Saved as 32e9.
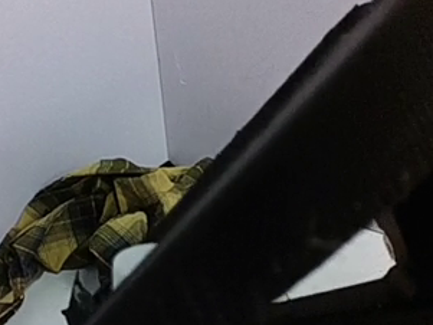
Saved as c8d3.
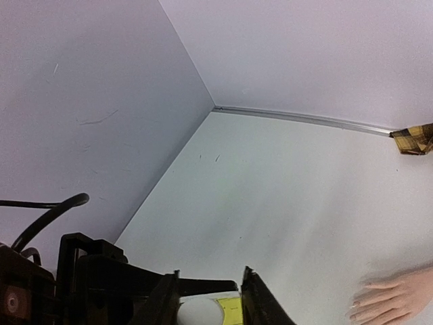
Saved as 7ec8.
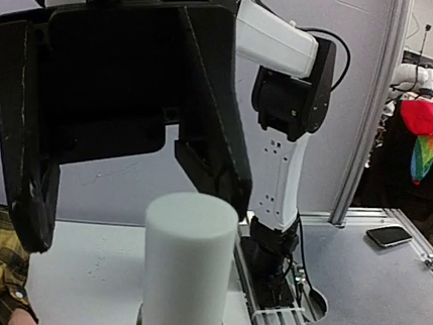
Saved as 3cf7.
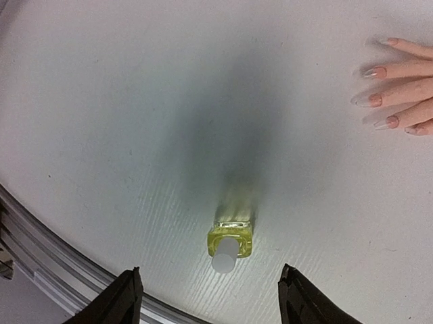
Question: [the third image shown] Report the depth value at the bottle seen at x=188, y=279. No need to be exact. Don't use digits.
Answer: Six centimetres.

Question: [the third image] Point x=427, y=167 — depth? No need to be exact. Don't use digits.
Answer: One hundred thirty centimetres.

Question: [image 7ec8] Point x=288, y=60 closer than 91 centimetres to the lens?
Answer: Yes.

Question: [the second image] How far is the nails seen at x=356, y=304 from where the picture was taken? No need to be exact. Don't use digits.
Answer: Twenty-nine centimetres.

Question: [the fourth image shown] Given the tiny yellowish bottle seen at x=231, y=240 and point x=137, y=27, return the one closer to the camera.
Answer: The tiny yellowish bottle seen at x=231, y=240.

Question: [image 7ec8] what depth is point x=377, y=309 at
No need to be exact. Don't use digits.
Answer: Sixty-two centimetres.

